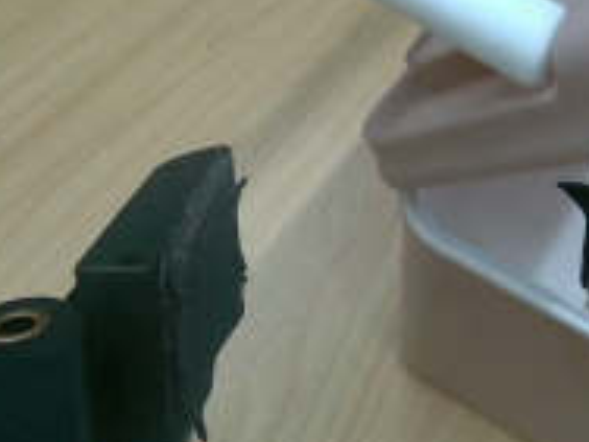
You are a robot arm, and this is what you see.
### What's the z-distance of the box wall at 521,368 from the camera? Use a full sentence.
The estimated depth of the box wall at 521,368 from the camera is 22.7 centimetres.

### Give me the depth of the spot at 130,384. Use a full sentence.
From where the picture was taken, the spot at 130,384 is about 8.1 centimetres away.

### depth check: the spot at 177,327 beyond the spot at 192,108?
No.

